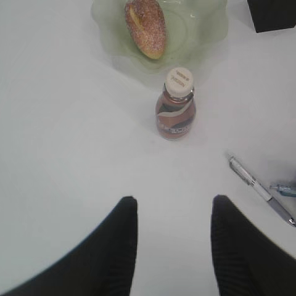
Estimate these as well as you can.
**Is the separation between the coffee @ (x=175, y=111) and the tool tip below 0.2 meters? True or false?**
false

